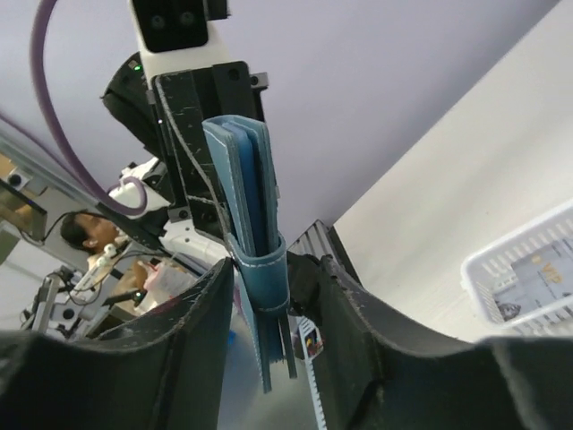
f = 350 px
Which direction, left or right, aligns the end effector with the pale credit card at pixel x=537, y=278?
Right
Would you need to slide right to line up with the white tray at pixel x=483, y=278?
Yep
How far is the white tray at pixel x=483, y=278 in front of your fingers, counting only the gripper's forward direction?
139 millimetres
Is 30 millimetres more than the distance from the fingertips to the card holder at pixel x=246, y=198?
Nope
